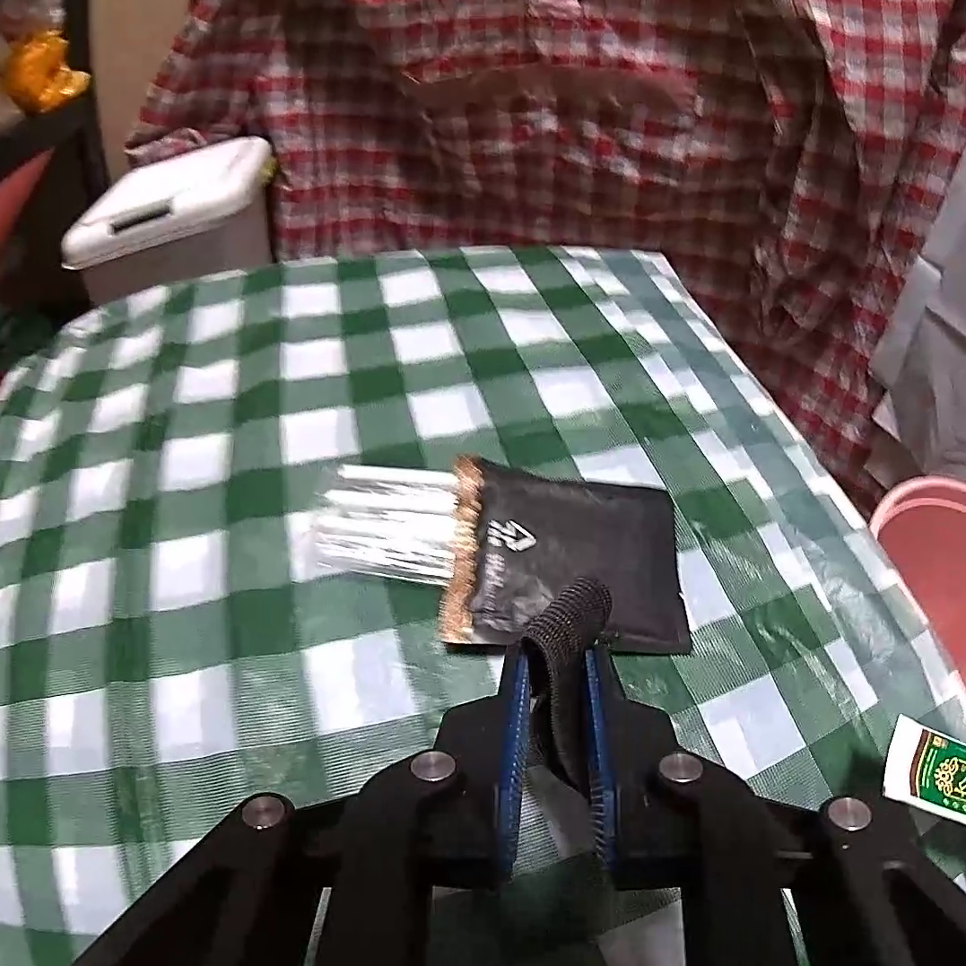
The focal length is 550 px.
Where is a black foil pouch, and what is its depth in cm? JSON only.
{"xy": [530, 535], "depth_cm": 19.1}
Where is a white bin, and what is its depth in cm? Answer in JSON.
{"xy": [191, 215], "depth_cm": 33.0}
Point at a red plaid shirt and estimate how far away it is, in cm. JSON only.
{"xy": [794, 154], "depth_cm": 38.9}
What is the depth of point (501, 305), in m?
0.302
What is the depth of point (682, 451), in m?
0.248
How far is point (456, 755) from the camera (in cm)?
8.3
